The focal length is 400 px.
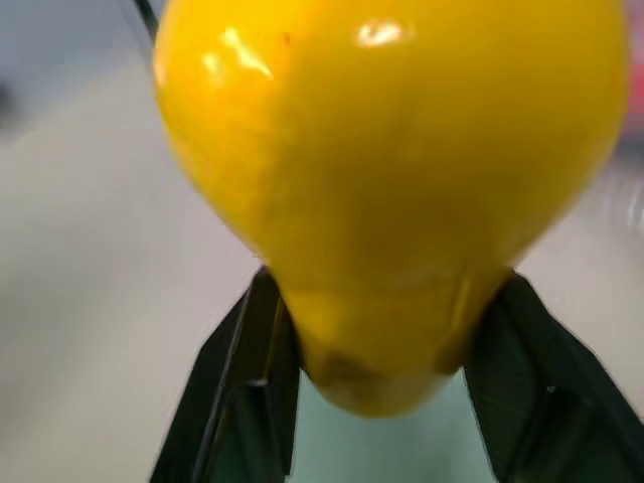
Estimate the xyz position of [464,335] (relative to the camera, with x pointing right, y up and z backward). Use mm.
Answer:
(27, -17, -71)

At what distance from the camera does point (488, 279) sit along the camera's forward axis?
2.45 inches

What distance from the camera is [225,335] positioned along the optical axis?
0.213 ft

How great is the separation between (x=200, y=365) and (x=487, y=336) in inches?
2.01

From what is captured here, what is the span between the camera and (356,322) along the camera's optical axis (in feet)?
0.210

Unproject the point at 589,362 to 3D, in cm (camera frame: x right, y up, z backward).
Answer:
(4.4, -1.9, -6.3)

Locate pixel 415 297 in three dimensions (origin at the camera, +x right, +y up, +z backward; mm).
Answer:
(15, -9, -61)

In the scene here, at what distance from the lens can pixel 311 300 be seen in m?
0.063

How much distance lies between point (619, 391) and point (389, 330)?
3.7 cm

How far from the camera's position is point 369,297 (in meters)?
0.060

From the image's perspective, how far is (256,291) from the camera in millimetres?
71

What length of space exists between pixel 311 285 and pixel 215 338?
1.9 centimetres

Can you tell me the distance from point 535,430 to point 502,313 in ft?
0.061

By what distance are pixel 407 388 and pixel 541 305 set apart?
29mm

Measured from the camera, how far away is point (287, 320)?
7.0 cm

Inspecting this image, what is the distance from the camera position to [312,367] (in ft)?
0.247

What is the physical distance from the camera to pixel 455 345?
71 mm
